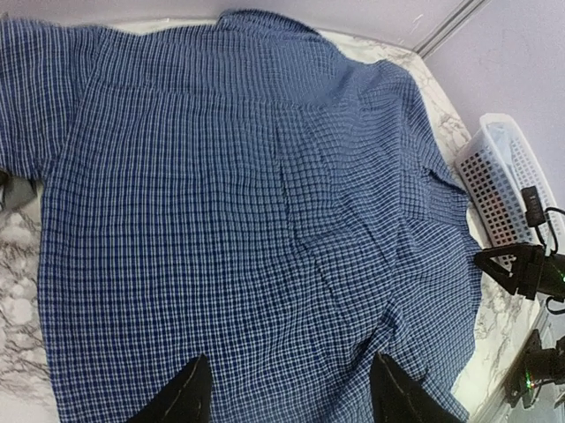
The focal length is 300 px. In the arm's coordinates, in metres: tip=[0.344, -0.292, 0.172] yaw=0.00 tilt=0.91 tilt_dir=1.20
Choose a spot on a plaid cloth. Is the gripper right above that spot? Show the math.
Plaid cloth: pixel (253, 204)
Spot straight below the gripper: (211, 348)
Offset right in the picture ~ 0.034 m
Offset up in the picture ~ 0.136 m
Picture right, in the arm's axes = (cos(yaw), sin(yaw)) = (cos(0.00), sin(0.00)) = (1.000, 0.000)
Picture up, in the arm's axes = (-sin(yaw), cos(yaw)) = (0.000, 1.000)
Move = offset right * picture right + offset up * picture up = 0.034 * (1.000, 0.000) + 0.136 * (0.000, 1.000) = (0.034, 0.136) m
New position = tip + move = (0.344, -0.292) + (0.034, 0.136) = (0.378, -0.156) m
Distance to move = sqrt(0.034**2 + 0.136**2) = 0.140 m
Lined up (within 0.02 m)? 0.140 >= 0.02, so no
